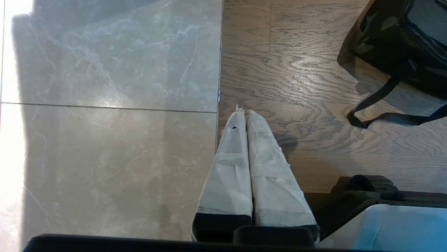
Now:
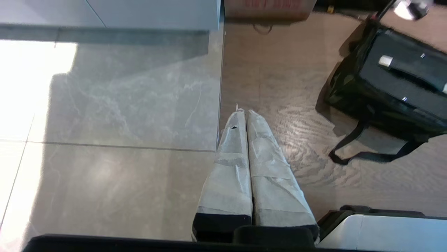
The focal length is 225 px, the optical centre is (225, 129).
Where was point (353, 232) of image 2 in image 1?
[374, 223]
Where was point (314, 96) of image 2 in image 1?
[338, 42]
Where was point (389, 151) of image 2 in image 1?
[419, 111]
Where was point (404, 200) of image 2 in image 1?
[425, 166]
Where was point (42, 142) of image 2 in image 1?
[19, 103]
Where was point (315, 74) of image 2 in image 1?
[341, 13]
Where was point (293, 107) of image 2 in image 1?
[310, 57]
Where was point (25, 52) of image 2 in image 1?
out of view
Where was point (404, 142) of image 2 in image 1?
[440, 102]
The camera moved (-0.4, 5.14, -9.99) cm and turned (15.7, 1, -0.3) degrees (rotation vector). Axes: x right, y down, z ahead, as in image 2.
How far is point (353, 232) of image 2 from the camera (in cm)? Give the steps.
Same point in image 1: (374, 223)
Lens distortion: small
Without the rotation = (374, 223) rotated by (-15.7, -1, 0.3) degrees = (393, 306)
Disparity in y = 306 - 232 = 74 px
Pixels from centre = 306 - 129 = 177 px
Depth = (focal length * move down - pixels from centre * move ahead) / disparity = (225 * 5.14 - 177 * (-9.99)) / 74 = (1156.5 - (-1768.23)) / 74 = 2924.73 / 74 = 39.5 cm
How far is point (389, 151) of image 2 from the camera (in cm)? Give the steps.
Same point in image 1: (419, 111)
Lens distortion: small
Without the rotation = (419, 111) rotated by (-15.7, -1, 0.3) degrees = (415, 174)
Disparity in x = 415 - 389 = 26 px
Pixels from centre = 415 - 225 = 190 px
Depth = (focal length * move right - pixels from centre * move ahead) / disparity = (225 * (-0.4) - 190 * (-9.99)) / 26 = (-90 - (-1898.1)) / 26 = 1808.1 / 26 = 69.5 cm
